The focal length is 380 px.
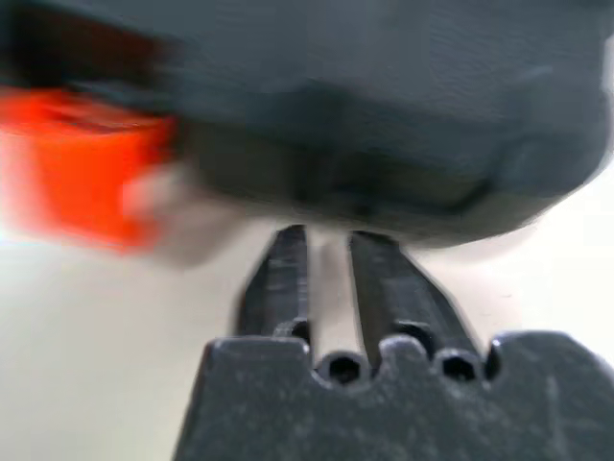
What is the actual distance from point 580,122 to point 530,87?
0.045 feet

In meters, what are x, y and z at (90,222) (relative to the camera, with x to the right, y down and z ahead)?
(-0.047, -0.001, 0.082)

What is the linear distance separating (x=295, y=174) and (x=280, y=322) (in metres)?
0.05

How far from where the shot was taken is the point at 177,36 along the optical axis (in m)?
0.08

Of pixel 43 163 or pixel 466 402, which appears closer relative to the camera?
pixel 466 402

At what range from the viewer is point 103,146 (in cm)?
7.8

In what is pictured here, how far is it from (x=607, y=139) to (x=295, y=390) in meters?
0.09

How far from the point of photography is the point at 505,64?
86mm

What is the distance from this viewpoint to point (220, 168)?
105 mm

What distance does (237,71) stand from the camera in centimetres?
8.0

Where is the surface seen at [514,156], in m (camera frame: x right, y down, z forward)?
(0.049, -0.017, 0.087)

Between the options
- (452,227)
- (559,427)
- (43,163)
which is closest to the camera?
(559,427)

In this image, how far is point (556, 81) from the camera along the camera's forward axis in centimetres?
8.6

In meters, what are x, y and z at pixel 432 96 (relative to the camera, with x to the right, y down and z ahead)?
(0.028, -0.029, 0.082)

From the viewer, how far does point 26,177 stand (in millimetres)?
79

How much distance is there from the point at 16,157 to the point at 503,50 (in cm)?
11.1

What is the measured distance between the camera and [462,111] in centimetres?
8.2

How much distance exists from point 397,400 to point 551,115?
0.07 m

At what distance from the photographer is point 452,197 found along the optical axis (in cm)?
9.5

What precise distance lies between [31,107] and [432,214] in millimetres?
107

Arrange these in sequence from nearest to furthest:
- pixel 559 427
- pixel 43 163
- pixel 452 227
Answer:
pixel 559 427
pixel 43 163
pixel 452 227

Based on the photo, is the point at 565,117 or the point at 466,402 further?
the point at 565,117

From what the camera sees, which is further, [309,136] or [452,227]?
[452,227]
